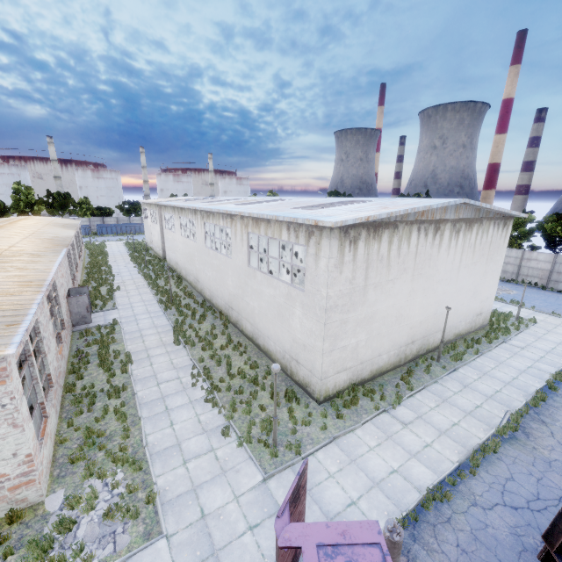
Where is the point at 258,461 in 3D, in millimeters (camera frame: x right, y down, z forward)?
(-785, 6327, 9852)

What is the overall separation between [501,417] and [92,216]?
8559cm

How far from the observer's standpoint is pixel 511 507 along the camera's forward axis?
8516 millimetres

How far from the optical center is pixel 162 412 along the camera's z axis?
1202 centimetres

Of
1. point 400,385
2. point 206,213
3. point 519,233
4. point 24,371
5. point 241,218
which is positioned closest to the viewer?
point 24,371

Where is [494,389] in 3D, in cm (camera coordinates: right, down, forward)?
(1056, 535, 1388)

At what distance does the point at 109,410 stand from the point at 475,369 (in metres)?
18.4

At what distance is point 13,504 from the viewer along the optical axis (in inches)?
318

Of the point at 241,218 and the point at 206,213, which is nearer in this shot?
the point at 241,218

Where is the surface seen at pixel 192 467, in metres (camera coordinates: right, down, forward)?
(-3.01, 6.37, 9.59)

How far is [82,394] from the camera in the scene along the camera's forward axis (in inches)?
502

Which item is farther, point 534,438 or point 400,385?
point 400,385

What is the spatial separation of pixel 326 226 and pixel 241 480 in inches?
360

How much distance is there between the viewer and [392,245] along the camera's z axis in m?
12.6

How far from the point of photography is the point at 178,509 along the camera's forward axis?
326 inches

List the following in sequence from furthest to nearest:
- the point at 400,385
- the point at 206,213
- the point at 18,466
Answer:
the point at 206,213
the point at 400,385
the point at 18,466

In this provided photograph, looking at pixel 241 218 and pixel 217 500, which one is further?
pixel 241 218

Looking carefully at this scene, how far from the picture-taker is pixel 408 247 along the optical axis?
1330cm

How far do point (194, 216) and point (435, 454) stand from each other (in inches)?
904

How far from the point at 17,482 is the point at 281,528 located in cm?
814

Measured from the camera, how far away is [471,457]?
988 centimetres

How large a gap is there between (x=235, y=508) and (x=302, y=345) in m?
6.46

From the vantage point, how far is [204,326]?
2014cm
